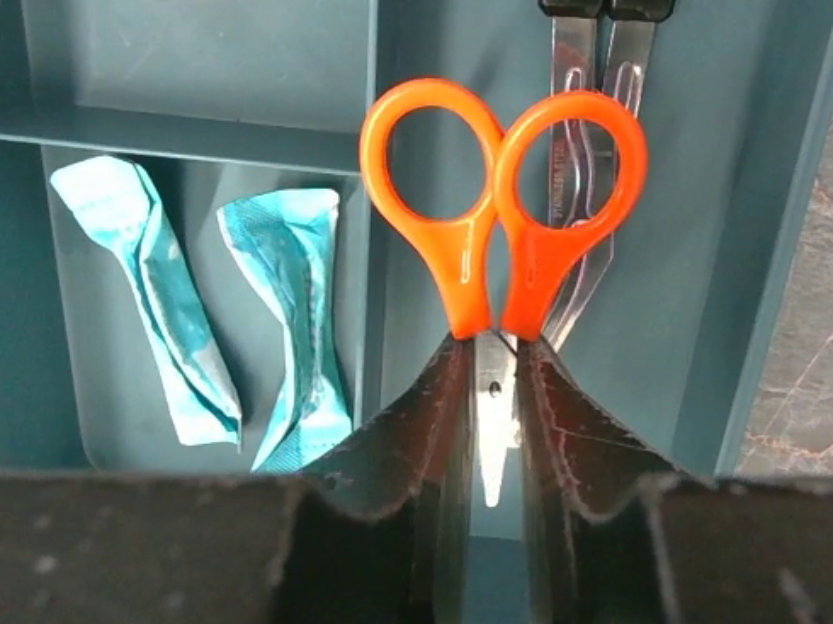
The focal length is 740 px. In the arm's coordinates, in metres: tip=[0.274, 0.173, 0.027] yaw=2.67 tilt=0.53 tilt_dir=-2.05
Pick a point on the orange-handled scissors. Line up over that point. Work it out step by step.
Orange-handled scissors: at (449, 240)
Going straight down, the gripper lands at: (495, 343)
Gap right in the picture ≈ -0.008 m
Gap up in the picture ≈ 0.026 m
Picture right, in the arm's axes = (cos(yaw), sin(yaw)) = (cos(2.67), sin(2.67)) = (-0.891, 0.454)
Picture up, in the arm's axes = (-sin(yaw), cos(yaw)) = (-0.454, -0.891)
Move = gap right × picture right + gap up × picture up = -0.008 × (-0.891, 0.454) + 0.026 × (-0.454, -0.891) = (-0.005, -0.027) m
New position = tip + move = (0.274, 0.173) + (-0.005, -0.027) = (0.269, 0.146) m
Length of the move = √((-0.005)² + (-0.027)²) = 0.027 m
Lined up before the move (within 0.02 m)? 0.027 ≥ 0.02, so no
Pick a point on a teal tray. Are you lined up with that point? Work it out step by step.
Teal tray: at (73, 62)
Going straight down, the gripper lands at: (495, 343)
Gap right in the picture ≈ -0.085 m
Gap up in the picture ≈ 0.053 m
Picture right, in the arm's axes = (cos(yaw), sin(yaw)) = (cos(2.67), sin(2.67)) = (-0.891, 0.454)
Picture up, in the arm's axes = (-sin(yaw), cos(yaw)) = (-0.454, -0.891)
Move = gap right × picture right + gap up × picture up = -0.085 × (-0.891, 0.454) + 0.053 × (-0.454, -0.891) = (0.052, -0.086) m
New position = tip + move = (0.274, 0.173) + (0.052, -0.086) = (0.326, 0.087) m
Length of the move = √(0.052² + (-0.086)²) = 0.100 m
Lined up (within 0.02 m)? 0.100 ≥ 0.02, so no
